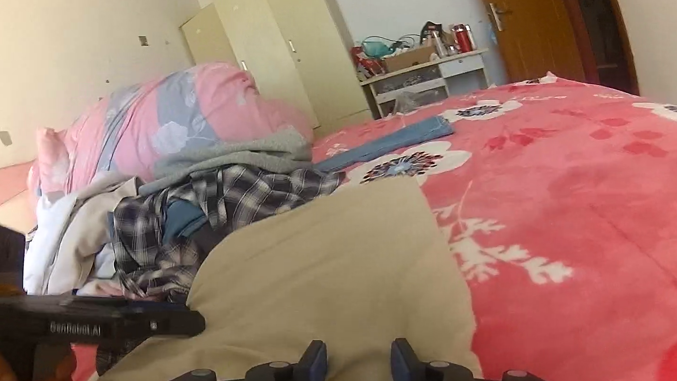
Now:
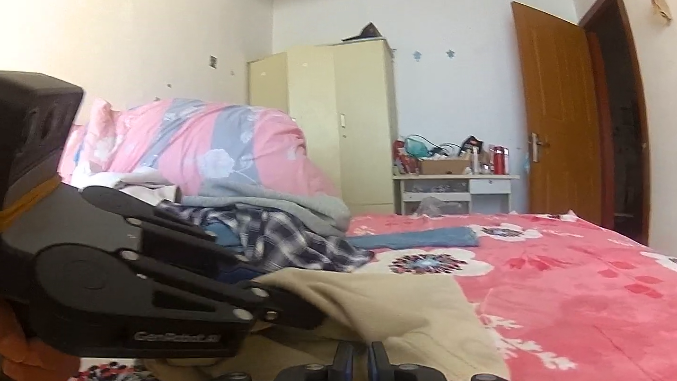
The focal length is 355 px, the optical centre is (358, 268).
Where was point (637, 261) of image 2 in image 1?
[630, 114]
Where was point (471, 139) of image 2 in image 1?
[428, 24]
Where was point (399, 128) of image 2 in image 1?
[352, 35]
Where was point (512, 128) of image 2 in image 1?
[467, 4]
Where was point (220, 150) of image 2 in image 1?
[170, 123]
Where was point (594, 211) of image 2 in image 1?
[576, 67]
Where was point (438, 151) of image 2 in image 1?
[398, 45]
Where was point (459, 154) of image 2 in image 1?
[421, 42]
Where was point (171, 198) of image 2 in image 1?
[131, 192]
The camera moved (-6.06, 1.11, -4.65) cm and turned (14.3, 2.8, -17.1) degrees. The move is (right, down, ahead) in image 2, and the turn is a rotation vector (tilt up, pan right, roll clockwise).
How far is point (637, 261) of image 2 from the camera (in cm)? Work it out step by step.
Same point in image 1: (630, 114)
Lens distortion: too large to triangulate
Depth ≈ 54.3 cm
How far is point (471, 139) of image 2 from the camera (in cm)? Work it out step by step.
Same point in image 1: (428, 24)
Lens distortion: too large to triangulate
Depth ≈ 249.7 cm
